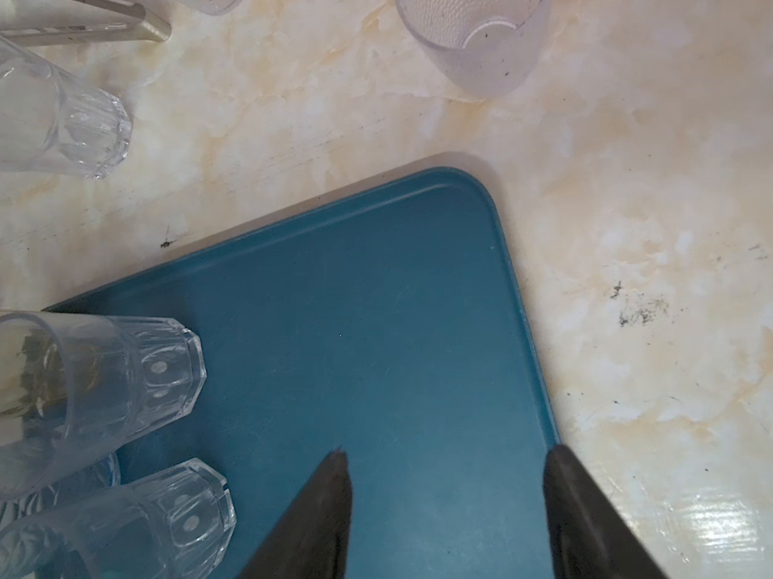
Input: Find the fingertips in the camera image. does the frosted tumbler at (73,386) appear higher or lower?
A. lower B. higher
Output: B
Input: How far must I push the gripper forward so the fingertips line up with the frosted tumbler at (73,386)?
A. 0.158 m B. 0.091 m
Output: B
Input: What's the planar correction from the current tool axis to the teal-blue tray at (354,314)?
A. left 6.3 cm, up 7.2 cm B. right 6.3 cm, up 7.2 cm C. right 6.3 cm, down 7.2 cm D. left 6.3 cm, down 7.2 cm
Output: D
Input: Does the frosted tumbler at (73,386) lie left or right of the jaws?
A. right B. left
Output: B
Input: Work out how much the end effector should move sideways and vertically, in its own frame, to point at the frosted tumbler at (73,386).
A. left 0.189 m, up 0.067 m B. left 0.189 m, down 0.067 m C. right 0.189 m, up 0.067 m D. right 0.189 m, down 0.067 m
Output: B
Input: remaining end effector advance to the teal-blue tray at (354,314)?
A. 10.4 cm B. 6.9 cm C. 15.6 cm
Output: C
